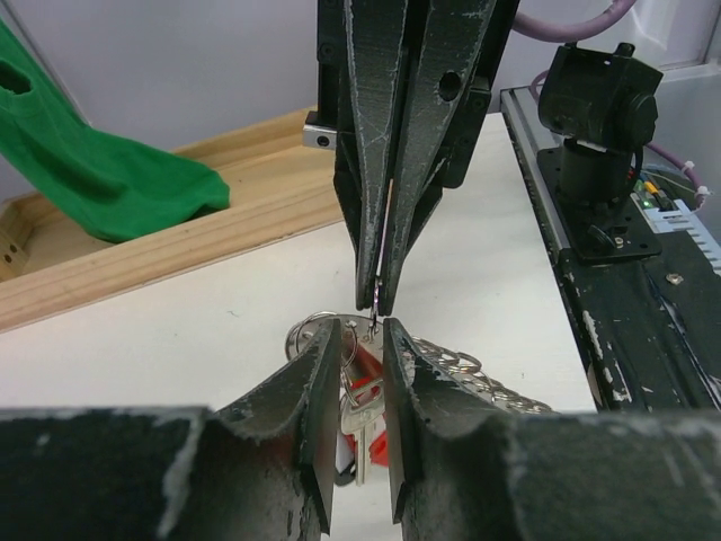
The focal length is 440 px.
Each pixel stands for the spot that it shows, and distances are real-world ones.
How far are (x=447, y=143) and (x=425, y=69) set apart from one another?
0.146ft

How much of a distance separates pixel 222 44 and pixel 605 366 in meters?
0.668

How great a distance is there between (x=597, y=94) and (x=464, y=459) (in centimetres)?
38.6

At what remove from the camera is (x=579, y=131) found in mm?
372

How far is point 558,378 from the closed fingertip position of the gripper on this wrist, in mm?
230

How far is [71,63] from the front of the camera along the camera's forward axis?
694mm

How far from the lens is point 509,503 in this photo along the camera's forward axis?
3.0 centimetres

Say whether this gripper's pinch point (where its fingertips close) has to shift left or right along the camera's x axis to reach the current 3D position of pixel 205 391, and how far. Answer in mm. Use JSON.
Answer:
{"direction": "left", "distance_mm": 134}

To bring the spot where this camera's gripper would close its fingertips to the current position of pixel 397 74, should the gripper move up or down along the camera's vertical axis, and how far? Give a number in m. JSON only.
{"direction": "up", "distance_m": 0.084}

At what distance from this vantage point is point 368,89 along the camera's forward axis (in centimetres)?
14.6

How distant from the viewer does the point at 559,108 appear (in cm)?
37.6

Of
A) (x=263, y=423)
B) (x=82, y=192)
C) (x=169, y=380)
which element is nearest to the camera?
(x=263, y=423)

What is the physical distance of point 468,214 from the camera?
1.570 ft

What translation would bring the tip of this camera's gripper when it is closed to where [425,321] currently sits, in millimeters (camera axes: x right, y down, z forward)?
(52, 26, 231)

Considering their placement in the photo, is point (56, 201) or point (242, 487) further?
point (56, 201)

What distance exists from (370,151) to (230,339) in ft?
1.011

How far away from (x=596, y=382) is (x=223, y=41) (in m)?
0.672

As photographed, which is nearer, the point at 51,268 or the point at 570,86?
the point at 570,86

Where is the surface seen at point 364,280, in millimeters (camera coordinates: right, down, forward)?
(-1, 4, 151)

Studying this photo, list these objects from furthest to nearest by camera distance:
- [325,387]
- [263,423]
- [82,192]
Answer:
[82,192] → [325,387] → [263,423]

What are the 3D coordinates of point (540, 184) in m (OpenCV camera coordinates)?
(0.192, -0.095, 0.488)

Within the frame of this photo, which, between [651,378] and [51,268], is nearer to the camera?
[651,378]

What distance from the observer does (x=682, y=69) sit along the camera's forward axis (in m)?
0.625

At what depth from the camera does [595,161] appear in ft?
1.301

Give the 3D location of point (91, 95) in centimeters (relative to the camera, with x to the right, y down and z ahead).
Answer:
(-46.1, -29.2, 72.6)

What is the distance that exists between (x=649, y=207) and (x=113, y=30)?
76.4 centimetres

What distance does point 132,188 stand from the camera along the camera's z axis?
1.940 feet
